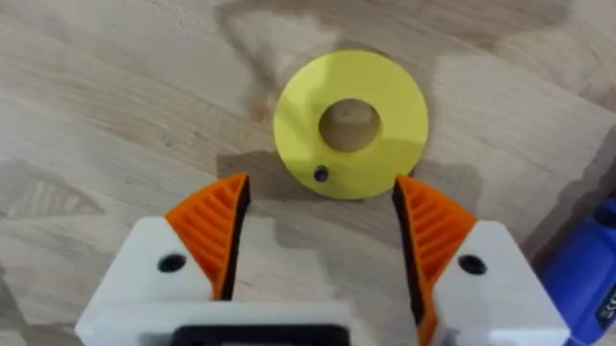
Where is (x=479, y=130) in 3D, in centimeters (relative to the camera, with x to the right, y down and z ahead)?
(10.4, -2.3, 21.8)

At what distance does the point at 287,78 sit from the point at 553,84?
0.157 metres

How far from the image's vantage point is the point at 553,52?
20.0cm

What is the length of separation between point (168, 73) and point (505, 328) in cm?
20.9

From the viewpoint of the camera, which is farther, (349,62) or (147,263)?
(349,62)

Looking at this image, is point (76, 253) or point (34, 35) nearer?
point (34, 35)

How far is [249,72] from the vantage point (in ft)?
0.694

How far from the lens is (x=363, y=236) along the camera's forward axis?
0.810 feet

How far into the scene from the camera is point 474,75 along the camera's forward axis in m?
0.206

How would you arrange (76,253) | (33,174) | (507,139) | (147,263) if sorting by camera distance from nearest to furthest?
(147,263) < (507,139) < (33,174) < (76,253)

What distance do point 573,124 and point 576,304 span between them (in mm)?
108

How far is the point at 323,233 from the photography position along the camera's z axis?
247mm

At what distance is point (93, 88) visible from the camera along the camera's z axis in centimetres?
21.9

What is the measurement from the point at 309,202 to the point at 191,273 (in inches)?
4.20

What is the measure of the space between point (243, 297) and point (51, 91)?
19.1 centimetres

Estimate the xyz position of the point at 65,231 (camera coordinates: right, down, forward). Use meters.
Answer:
(-0.180, 0.046, 0.256)

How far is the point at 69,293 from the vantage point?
0.276m

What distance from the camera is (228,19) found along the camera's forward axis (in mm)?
202

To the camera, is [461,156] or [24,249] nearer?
[461,156]

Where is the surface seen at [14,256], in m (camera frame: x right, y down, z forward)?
(-0.225, 0.067, 0.266)

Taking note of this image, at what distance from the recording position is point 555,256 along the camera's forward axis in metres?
0.229

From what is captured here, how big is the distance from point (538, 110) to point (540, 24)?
0.049 meters

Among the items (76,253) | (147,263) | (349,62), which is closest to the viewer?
(147,263)
